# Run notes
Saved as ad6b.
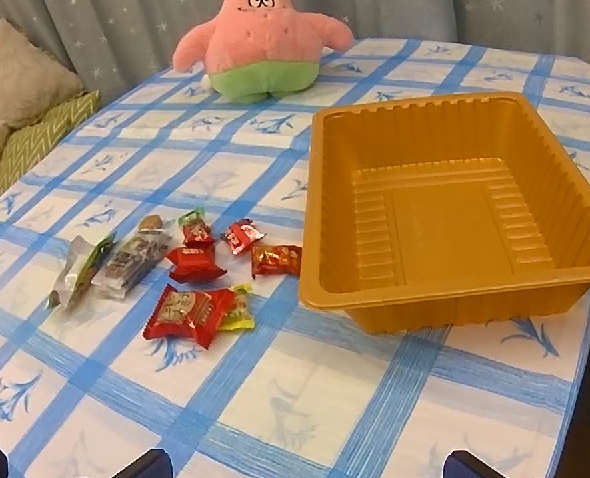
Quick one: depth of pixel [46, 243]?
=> 55.9 cm.
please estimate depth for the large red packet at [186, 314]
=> 36.2 cm.
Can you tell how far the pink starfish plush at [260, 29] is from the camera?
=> 64.0 cm.
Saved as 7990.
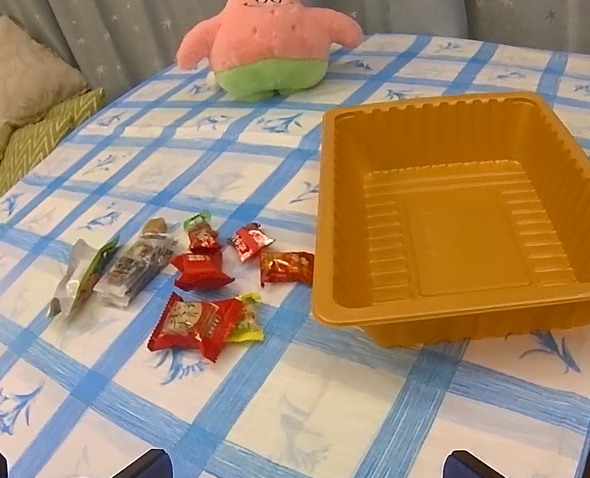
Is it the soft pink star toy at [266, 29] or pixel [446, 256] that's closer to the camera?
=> Pixel [446, 256].
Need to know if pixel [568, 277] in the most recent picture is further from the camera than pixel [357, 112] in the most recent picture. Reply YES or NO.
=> NO.
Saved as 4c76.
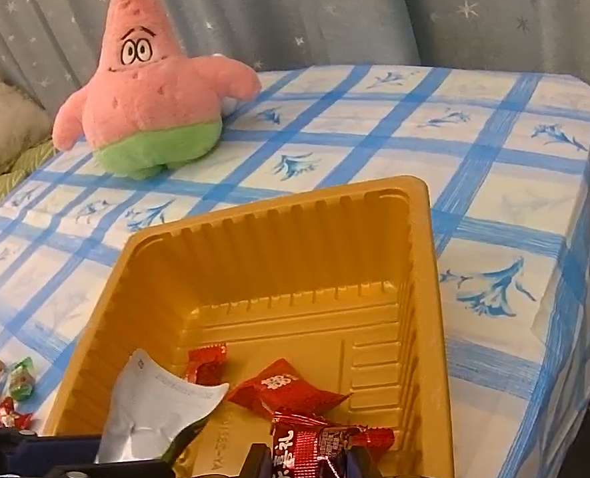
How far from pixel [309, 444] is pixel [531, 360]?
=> 18.0 cm.
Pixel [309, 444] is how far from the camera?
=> 13.5 cm.
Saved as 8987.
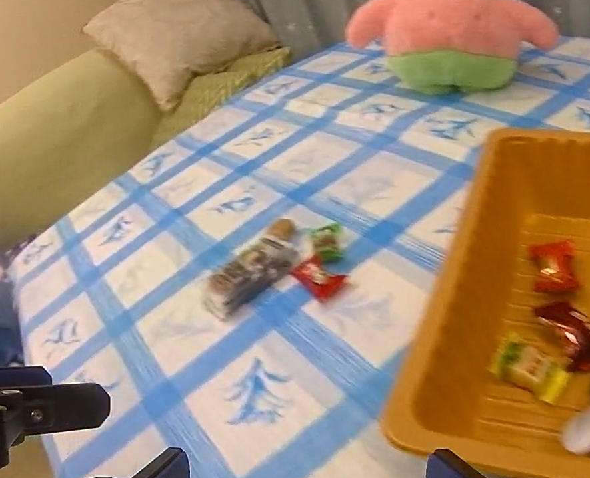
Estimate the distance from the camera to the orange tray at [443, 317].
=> 24.5 cm.
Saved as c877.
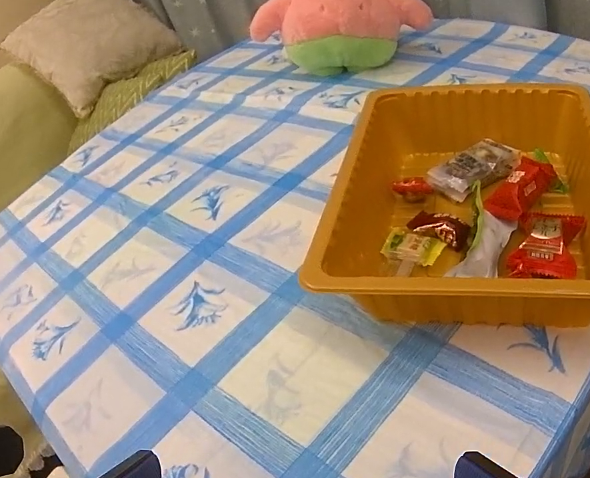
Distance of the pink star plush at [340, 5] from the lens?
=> 62.3 cm.
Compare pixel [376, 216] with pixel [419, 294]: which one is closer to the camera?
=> Pixel [419, 294].
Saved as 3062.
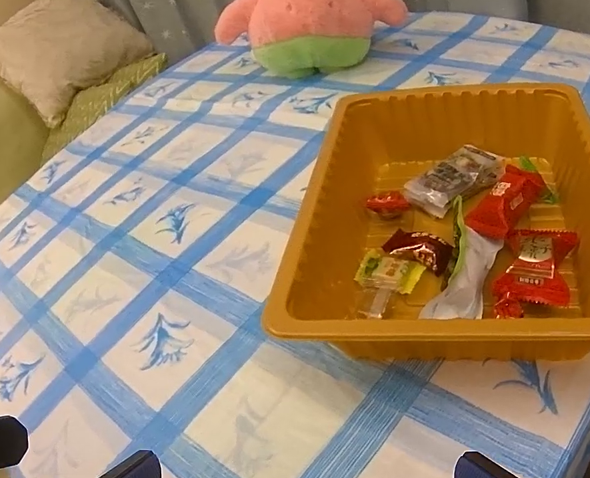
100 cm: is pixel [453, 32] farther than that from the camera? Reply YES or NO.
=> NO.
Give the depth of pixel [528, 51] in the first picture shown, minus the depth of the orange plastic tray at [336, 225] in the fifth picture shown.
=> 46.6 cm.
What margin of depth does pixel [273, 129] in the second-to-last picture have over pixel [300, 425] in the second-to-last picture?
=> 33.3 cm.
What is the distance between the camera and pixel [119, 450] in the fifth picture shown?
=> 31.7 cm.
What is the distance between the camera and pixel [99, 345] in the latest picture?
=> 39.7 cm.
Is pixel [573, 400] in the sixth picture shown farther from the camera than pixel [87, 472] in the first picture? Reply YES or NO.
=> NO.
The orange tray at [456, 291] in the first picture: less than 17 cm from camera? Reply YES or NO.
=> NO.
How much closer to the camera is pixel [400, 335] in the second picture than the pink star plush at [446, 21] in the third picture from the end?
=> 19.6 cm.
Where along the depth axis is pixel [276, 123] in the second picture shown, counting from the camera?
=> 63.4 cm.
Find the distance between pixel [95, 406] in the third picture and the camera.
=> 26.8 cm.
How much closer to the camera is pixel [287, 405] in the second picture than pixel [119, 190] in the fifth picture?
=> 32.0 cm.
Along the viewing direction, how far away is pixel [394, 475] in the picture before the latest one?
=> 25.4 cm.
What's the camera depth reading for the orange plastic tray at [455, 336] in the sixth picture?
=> 23.2 cm.
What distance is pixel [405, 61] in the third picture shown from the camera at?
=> 67.0 cm.
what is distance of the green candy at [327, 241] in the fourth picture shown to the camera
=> 41.6 cm.
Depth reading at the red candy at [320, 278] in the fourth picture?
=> 37.6 cm.
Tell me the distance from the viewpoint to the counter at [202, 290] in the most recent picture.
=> 41.0 cm.
